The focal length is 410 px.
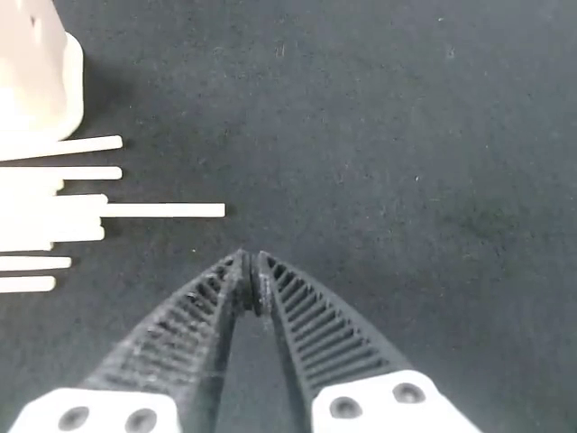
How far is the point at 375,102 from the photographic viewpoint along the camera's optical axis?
22.0cm

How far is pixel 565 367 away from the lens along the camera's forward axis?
0.178 metres

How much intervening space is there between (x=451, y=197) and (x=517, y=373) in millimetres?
83

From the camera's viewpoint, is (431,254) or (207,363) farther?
(431,254)

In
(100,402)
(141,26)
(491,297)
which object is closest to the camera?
(100,402)

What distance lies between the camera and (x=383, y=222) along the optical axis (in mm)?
194

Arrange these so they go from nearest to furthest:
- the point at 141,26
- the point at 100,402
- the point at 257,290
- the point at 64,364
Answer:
the point at 100,402, the point at 257,290, the point at 64,364, the point at 141,26

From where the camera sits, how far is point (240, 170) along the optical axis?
196 millimetres

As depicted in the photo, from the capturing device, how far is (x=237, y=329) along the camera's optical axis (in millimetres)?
168

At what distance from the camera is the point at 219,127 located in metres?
0.203

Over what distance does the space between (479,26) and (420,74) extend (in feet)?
0.191

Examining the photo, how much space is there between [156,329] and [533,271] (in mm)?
177

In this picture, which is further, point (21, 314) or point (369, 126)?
point (369, 126)

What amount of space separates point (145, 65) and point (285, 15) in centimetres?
8.5

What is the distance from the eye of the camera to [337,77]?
223 millimetres

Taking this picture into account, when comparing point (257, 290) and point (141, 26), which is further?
point (141, 26)

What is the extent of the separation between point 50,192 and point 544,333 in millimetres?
226

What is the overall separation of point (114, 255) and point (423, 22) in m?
0.216

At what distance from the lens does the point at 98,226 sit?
0.177m

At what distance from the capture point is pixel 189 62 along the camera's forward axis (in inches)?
8.50

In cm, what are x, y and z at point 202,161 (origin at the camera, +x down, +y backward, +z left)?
(-2.4, -19.5, 3.9)

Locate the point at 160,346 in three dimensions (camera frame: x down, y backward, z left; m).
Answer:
(0.030, -0.090, 0.027)

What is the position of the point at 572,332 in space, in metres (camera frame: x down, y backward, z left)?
(0.055, -0.185, -0.131)
